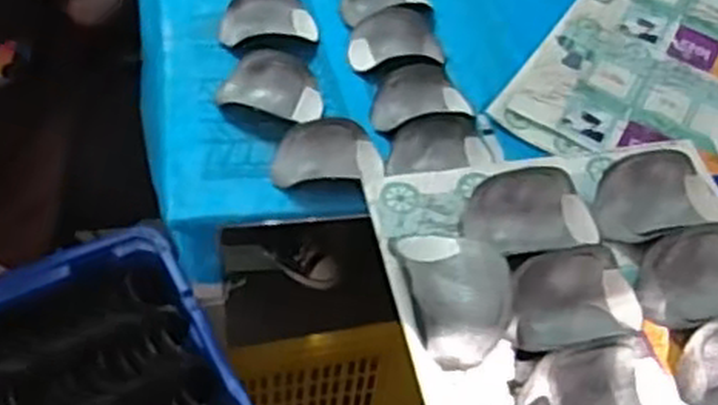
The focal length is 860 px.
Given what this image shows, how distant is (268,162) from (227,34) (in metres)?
0.235

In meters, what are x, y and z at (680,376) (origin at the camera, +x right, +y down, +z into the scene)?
(0.298, 0.162, 0.793)

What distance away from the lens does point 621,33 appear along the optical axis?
1.339 meters

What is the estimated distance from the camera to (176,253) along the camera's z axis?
1.269 m

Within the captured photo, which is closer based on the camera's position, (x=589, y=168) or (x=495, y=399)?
(x=495, y=399)

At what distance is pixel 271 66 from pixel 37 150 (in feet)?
1.258

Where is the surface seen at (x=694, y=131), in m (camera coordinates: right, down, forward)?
(0.484, -0.102, 1.229)

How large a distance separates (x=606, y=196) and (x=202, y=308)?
1.954ft

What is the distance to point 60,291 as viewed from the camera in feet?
4.026

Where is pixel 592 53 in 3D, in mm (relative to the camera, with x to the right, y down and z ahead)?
(358, -229, 1308)

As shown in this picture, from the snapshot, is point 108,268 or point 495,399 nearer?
point 495,399

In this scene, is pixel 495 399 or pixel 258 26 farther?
pixel 258 26

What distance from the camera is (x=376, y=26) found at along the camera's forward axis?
1267 mm

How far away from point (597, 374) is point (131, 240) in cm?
74.6

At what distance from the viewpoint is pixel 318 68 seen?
1242mm

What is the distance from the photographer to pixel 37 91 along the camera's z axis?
1256mm

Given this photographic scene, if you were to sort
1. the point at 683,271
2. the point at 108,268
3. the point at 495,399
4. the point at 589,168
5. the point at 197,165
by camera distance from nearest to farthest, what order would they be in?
1. the point at 495,399
2. the point at 683,271
3. the point at 589,168
4. the point at 197,165
5. the point at 108,268

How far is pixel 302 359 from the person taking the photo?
143.4 cm

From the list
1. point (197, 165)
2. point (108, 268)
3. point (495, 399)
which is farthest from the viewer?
point (108, 268)

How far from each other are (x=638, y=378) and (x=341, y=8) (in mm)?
740

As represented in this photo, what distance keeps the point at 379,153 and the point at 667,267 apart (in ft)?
1.407

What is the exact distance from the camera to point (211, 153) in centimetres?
112.0

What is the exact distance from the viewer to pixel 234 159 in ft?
3.671
